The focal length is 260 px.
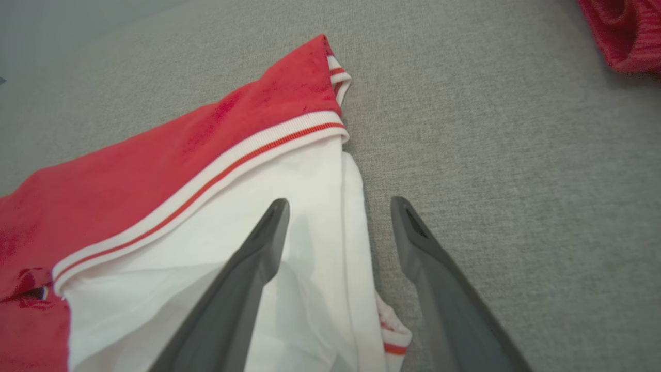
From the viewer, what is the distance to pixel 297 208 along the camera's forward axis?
122mm

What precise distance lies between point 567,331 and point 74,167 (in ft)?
1.006

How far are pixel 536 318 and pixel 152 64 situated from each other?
1.077 feet

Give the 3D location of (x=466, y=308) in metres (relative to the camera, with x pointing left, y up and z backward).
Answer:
(-0.034, -0.030, -0.061)

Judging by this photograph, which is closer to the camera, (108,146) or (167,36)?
(108,146)

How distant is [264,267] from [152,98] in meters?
0.204

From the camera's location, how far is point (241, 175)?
136 millimetres

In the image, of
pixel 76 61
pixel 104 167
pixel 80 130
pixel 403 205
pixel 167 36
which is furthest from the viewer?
pixel 76 61

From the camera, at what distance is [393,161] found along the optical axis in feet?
0.432

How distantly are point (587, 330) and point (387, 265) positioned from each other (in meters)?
0.078

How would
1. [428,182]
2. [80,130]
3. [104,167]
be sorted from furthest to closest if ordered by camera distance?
[80,130] → [104,167] → [428,182]

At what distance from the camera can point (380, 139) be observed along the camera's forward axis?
139mm

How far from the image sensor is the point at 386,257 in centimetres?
11.5

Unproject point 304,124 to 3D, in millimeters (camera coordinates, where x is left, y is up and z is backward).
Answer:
(12, 30, -126)

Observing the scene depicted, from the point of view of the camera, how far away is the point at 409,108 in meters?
0.142

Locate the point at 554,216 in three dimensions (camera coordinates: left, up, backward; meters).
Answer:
(-0.097, -0.013, -0.106)

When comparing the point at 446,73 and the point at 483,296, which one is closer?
the point at 483,296

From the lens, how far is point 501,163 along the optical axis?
119 millimetres

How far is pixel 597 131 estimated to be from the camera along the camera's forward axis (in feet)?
0.375

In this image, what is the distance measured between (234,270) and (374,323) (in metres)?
0.058

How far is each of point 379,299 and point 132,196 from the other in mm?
155

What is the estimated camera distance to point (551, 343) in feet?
0.299
